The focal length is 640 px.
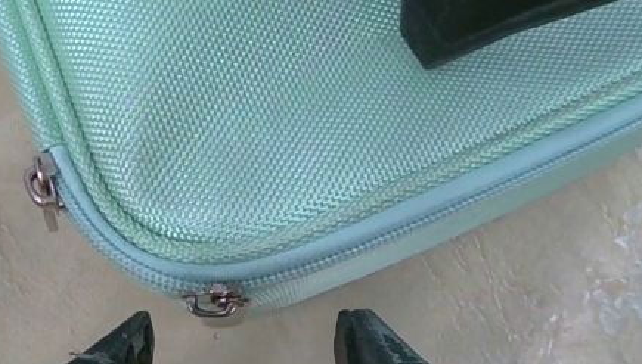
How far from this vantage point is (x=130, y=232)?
5.38 inches

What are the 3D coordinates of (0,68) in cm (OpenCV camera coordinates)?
(-12.5, -4.4, 24.2)

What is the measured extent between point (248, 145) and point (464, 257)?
0.12 meters

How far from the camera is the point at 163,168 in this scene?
0.466ft

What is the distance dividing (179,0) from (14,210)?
0.12 m

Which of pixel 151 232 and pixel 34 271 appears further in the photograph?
pixel 34 271

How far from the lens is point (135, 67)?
0.15 meters

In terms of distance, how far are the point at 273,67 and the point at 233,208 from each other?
0.04 metres

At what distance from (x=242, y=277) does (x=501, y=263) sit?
12.4 centimetres

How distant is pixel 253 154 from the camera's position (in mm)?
144

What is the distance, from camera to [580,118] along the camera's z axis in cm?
15.1

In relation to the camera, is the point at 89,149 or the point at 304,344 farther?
the point at 304,344

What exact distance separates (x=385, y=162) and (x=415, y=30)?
3.1 centimetres

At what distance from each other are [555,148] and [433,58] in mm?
35

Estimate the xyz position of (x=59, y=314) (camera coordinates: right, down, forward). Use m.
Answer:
(-0.093, 0.047, 0.218)

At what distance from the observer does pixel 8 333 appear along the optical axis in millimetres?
215

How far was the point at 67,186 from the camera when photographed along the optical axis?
0.14 m

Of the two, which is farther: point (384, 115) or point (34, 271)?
point (34, 271)

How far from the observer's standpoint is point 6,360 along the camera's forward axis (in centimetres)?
21.3

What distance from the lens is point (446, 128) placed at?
5.84 inches

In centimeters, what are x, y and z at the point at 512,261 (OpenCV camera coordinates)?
(6.9, 2.9, 23.0)
